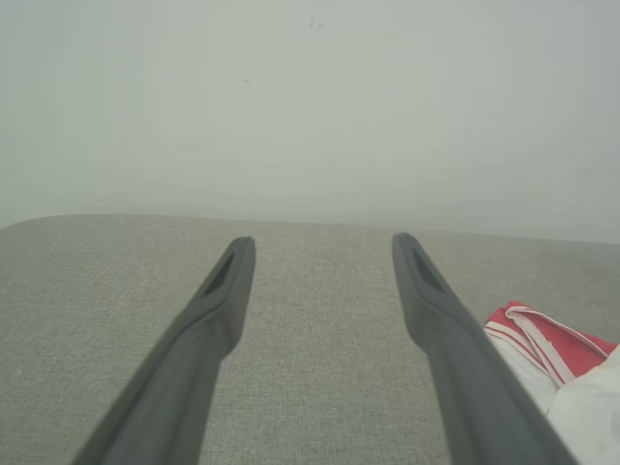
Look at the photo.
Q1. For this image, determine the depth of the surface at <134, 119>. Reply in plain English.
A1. From the viewpoint of this photo, the surface at <134, 119> is 0.591 m away.

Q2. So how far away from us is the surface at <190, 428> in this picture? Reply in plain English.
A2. In camera coordinates, the surface at <190, 428> has a depth of 0.065 m.

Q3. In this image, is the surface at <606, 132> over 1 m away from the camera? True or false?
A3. false

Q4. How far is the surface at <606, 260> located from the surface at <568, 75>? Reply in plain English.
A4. Going straight from the surface at <606, 260> to the surface at <568, 75> covers 0.327 m.

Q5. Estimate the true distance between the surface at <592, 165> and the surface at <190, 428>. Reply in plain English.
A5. The 3D distance between the surface at <592, 165> and the surface at <190, 428> comes to 0.802 m.

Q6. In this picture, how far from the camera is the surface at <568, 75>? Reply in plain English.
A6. Seen from the camera, the surface at <568, 75> lies at a depth of 0.538 m.

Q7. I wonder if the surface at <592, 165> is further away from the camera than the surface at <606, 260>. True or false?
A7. true

